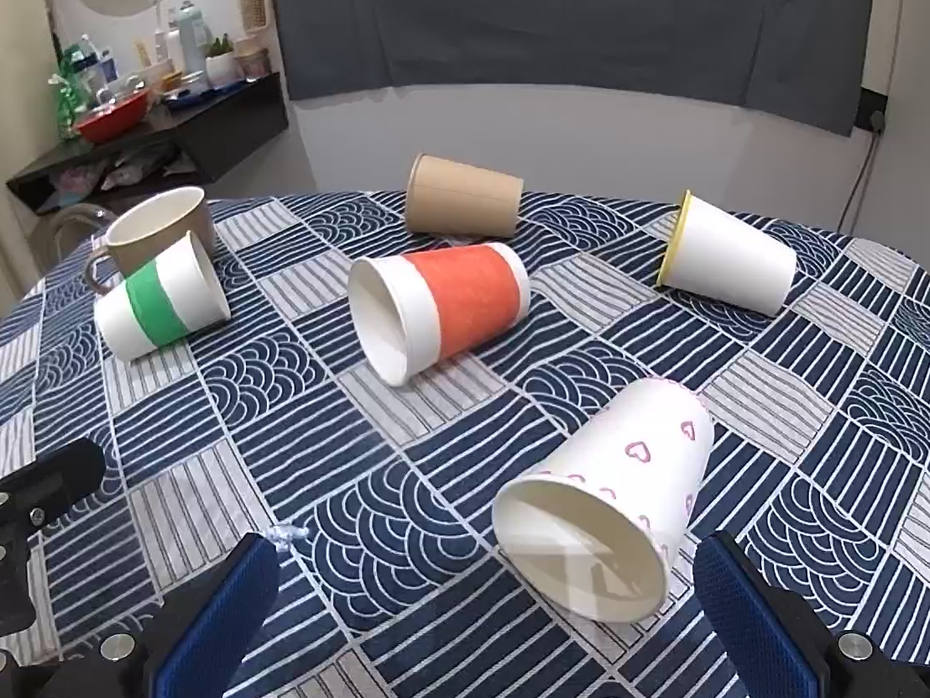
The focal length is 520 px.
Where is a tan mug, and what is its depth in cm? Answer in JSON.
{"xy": [128, 244], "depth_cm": 33.2}
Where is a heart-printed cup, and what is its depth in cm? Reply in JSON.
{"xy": [590, 525], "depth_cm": 22.1}
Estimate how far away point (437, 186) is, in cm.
37.7
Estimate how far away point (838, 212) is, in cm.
85.9
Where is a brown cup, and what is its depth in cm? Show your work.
Pixel: (450, 199)
Edges: (407, 191), (518, 207)
Size in pixels = sqrt((518 - 407)**2 + (207 - 191)**2) = 112 px
Physical size ~ 8.7 cm
Depth = focal length * physical size / size in pixels = 520 * 8.7 / 112 = 40.4 cm
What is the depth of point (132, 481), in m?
0.254
